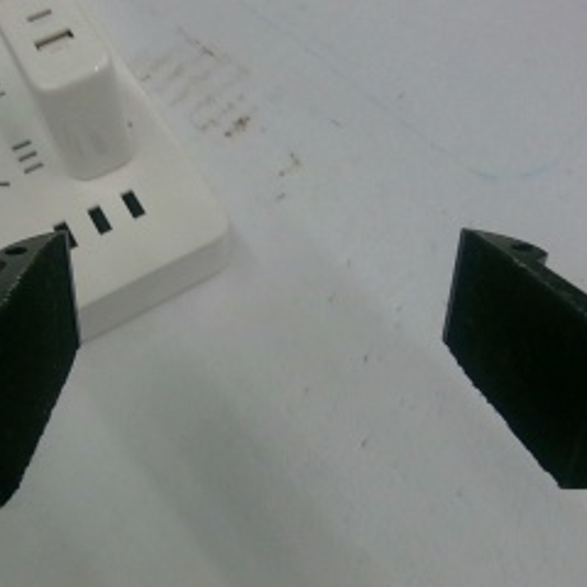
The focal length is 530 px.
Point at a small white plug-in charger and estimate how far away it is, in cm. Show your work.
Location: (57, 45)
Edge pixels: (36, 94), (108, 59)
Apparent span = √((108 - 36)² + (94 - 59)²) = 80 px
True span ≈ 2.5 cm
Distance = focal length × true span / apparent span = 530 × 2.5 / 80 = 16.6 cm
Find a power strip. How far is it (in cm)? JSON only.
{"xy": [143, 216], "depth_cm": 20.0}
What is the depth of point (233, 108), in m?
0.26
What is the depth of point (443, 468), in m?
0.20
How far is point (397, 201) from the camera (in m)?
0.24
